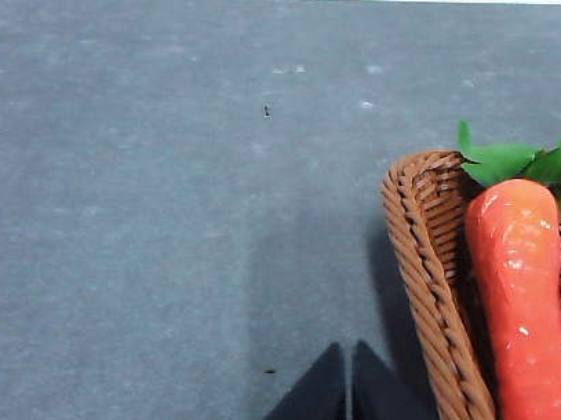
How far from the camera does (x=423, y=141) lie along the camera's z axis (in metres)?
0.440

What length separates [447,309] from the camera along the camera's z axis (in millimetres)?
204

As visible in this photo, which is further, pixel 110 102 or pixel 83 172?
pixel 110 102

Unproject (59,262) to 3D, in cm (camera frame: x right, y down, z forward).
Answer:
(-11.0, 2.6, 33.3)

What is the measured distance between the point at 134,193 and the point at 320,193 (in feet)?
0.361

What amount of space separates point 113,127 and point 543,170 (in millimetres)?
293

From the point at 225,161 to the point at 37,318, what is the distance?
0.158 m

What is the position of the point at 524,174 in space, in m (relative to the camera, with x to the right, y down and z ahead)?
(0.113, -0.017, 0.279)

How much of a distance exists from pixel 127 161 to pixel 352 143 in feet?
0.488

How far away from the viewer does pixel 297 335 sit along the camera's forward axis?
289mm

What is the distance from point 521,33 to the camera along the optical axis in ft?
2.084

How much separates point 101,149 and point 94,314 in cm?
15.5

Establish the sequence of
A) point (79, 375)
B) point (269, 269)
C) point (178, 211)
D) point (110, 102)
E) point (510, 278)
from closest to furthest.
1. point (510, 278)
2. point (79, 375)
3. point (269, 269)
4. point (178, 211)
5. point (110, 102)

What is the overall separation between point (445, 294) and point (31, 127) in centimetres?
33.7

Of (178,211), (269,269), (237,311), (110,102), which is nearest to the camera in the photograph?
(237,311)

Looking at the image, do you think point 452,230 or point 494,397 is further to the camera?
point 452,230

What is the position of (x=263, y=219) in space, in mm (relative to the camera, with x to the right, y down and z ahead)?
(-9, 6, 363)

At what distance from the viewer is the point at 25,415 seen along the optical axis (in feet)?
0.844

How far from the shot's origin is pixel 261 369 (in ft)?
0.895

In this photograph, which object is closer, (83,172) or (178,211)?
(178,211)

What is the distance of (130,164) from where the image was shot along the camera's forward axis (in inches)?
16.19

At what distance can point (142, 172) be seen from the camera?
402 mm

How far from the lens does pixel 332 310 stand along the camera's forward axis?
11.86 inches
